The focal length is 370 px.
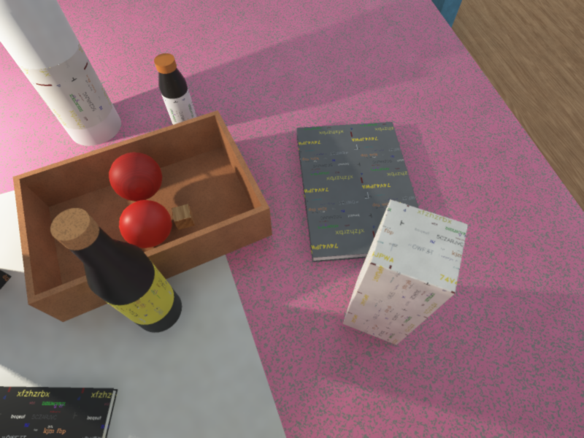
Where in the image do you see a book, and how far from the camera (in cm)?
(350,185), 58.0 cm

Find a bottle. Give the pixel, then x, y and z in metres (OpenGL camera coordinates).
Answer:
(119,272), at (-0.161, -0.050, -0.347)

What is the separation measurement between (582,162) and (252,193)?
1.733 metres

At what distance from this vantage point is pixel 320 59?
0.760 meters

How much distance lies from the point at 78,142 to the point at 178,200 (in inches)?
8.87

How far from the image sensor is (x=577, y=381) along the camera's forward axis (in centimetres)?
45.2

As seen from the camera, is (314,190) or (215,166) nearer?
(314,190)

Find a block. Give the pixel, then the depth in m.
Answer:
(182,217), 0.536 m

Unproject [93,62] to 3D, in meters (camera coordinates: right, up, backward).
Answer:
(-0.405, 0.318, -0.755)

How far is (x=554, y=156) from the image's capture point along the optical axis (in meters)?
1.638

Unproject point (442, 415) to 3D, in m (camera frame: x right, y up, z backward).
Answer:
(0.176, -0.229, -0.433)

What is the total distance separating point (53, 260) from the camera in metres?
0.514

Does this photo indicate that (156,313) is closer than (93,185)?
Yes

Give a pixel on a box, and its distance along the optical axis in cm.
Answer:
(406, 272), 31.2 cm

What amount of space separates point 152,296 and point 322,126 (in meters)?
0.399

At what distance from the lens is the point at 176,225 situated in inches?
21.36

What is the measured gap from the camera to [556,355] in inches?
18.38

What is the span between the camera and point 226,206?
0.574 metres

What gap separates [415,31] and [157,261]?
0.724 meters

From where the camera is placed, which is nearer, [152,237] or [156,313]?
[156,313]

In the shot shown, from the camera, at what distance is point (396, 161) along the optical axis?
60.4cm
